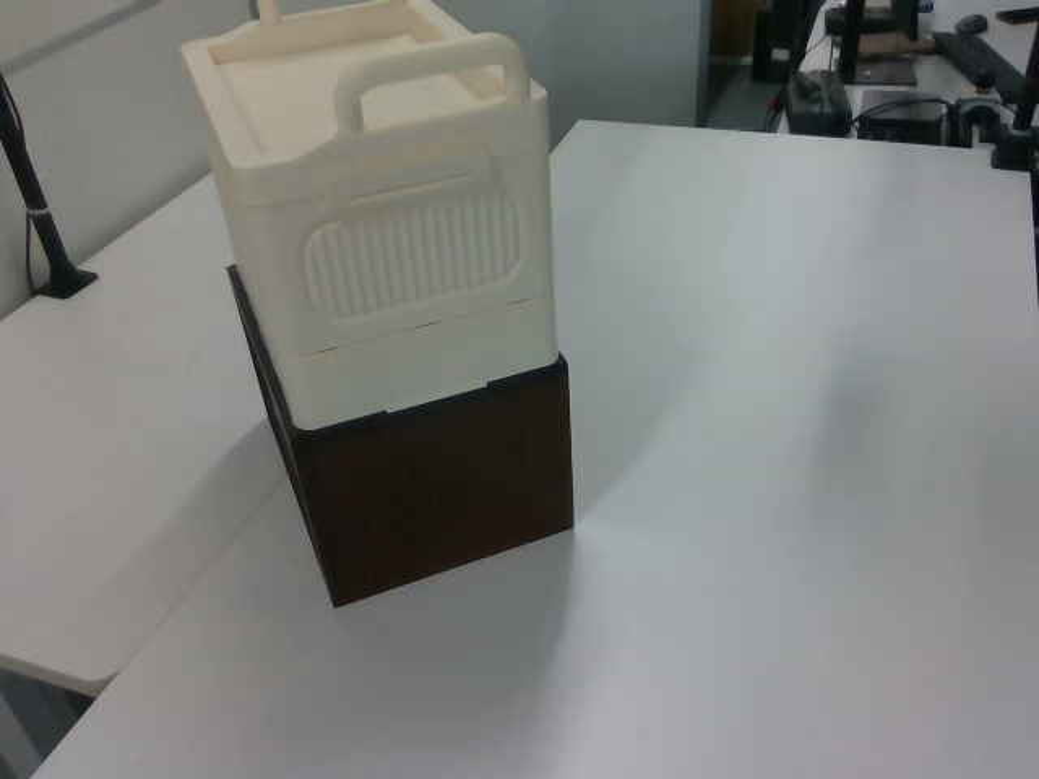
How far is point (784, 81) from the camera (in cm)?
103.0
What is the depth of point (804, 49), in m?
1.094
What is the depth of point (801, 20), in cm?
100.0
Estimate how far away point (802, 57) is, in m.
1.099
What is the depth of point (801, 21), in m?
1.000
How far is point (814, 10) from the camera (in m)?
1.056
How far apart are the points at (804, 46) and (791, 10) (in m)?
0.130
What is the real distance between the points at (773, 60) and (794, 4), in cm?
6.3
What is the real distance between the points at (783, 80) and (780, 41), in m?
0.047
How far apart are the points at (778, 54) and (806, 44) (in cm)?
10.2
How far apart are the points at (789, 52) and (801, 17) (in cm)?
3.5
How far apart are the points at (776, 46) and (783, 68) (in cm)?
3.0
